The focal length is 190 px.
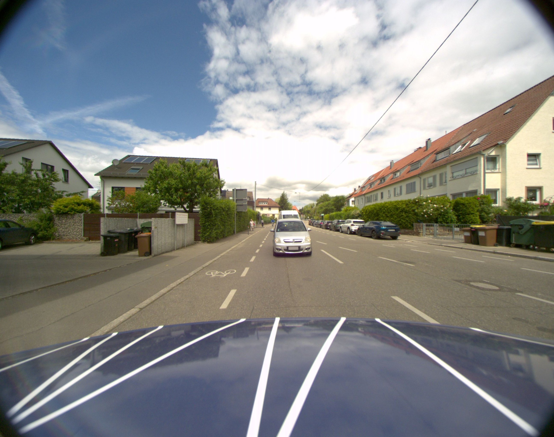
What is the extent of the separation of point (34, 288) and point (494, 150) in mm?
28345

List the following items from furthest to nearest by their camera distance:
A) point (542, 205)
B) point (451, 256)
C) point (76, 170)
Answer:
point (76, 170), point (542, 205), point (451, 256)

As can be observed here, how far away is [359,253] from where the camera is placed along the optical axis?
373 inches

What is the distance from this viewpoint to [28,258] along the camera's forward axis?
8.51 meters

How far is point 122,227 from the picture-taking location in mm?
10163

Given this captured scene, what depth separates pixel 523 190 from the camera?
16.2 metres

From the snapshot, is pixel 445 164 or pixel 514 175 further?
pixel 445 164

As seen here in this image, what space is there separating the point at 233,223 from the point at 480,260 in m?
15.7

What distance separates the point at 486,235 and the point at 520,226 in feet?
3.97

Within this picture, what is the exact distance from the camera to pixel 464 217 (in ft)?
52.1

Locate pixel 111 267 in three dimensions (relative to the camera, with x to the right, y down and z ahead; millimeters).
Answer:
(-5849, 1655, 6849)

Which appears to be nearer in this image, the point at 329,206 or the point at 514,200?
the point at 514,200

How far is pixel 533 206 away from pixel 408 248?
540 inches

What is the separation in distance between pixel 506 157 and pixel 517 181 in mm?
2223

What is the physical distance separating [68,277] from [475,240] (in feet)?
59.7

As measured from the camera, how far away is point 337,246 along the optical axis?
11.8 meters

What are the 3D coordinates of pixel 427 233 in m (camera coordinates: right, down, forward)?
(12.16, 1.07, 15.81)

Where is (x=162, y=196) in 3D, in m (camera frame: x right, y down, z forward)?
(-7.62, -1.59, 12.85)

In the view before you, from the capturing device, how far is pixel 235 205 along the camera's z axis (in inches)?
739

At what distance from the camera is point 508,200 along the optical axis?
16034 millimetres

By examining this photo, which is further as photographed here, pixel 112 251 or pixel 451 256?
pixel 451 256

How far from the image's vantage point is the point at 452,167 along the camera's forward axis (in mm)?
20028

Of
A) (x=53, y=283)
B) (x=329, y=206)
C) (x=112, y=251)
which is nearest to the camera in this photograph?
(x=53, y=283)
